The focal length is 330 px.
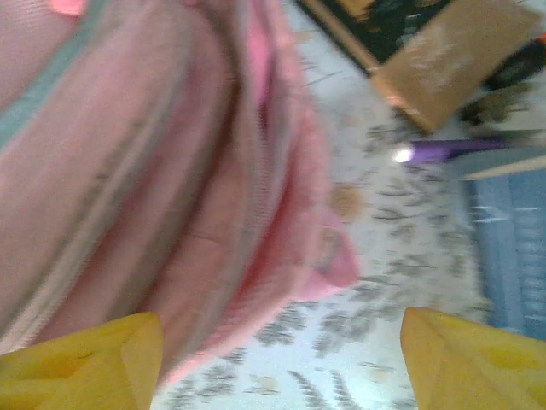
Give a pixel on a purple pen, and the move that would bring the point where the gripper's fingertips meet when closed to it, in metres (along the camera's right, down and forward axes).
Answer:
(433,152), offset (0.117, -0.074, 0.154)

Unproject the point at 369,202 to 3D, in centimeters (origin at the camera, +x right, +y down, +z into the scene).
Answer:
(6.8, -0.2, 24.0)

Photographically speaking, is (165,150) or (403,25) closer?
(165,150)

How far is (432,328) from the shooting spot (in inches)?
3.00

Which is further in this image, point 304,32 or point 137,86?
point 304,32

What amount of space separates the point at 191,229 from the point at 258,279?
0.129ft

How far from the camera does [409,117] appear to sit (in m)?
0.257

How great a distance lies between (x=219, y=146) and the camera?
166 mm

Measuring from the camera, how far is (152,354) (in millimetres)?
88

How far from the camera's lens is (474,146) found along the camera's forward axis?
0.250m

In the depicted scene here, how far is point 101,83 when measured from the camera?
14.6cm

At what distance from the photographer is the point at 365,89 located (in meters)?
0.259

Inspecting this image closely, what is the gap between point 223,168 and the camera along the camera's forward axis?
0.536 feet

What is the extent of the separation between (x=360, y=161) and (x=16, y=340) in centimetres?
21.7

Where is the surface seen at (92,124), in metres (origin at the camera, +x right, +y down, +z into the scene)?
(-0.078, -0.034, 0.139)

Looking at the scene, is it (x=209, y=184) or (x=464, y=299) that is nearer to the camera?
(x=209, y=184)

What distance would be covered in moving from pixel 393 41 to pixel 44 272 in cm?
27.1

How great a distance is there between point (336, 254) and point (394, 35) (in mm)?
177
